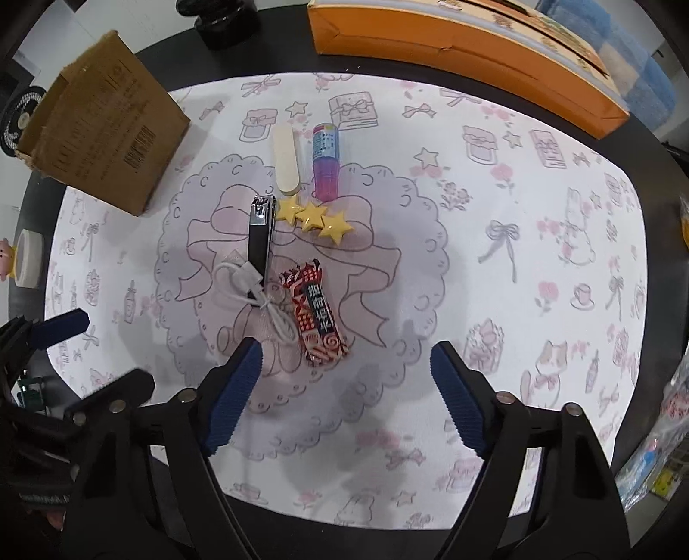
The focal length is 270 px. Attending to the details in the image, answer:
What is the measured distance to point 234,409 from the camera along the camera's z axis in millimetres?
81

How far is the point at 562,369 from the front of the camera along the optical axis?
155 mm

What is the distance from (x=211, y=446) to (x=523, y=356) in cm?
20.2

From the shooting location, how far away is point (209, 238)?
18.3 centimetres

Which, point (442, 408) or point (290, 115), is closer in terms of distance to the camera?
point (442, 408)

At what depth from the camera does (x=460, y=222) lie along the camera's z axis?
0.568ft

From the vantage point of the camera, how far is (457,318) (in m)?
0.17

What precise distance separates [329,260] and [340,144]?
89 millimetres

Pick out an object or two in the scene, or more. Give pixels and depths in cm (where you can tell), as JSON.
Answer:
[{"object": "patterned mat", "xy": [517, 180], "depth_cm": 17.4}, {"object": "cardboard box", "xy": [103, 125]}]

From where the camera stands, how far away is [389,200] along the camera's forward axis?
0.584 ft

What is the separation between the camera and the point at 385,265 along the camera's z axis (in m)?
0.17

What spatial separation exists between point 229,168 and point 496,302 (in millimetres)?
228

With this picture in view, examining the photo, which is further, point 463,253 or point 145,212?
point 145,212

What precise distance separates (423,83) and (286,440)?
1.042 ft

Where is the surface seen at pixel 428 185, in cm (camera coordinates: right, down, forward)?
(6.0, -6.3, 17.8)

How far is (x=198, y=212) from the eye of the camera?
18.6 cm

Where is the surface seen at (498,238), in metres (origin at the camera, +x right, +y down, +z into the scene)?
(0.112, -0.026, 0.170)

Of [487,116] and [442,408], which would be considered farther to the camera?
[487,116]
